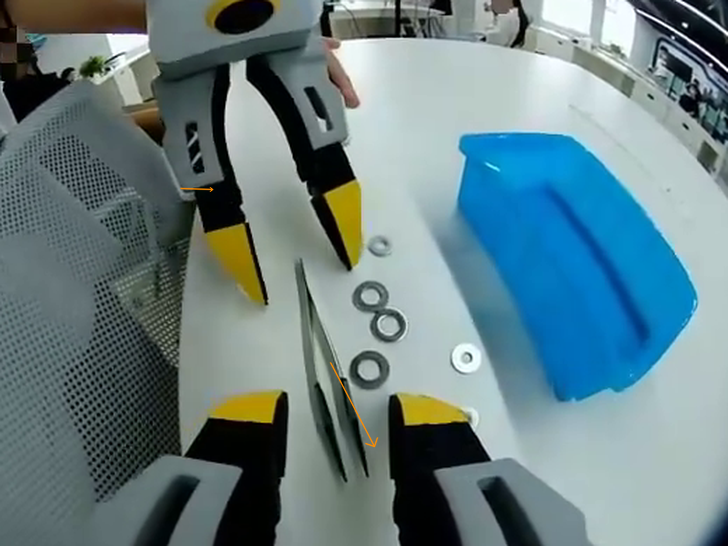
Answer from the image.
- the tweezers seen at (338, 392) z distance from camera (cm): 13.3
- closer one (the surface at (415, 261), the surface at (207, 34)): surface at (207, 34)
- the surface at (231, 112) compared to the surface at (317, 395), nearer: surface at (317, 395)
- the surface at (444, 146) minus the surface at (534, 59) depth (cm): -33.5
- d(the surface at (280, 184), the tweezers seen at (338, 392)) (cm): 16.6
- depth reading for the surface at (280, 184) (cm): 22.4
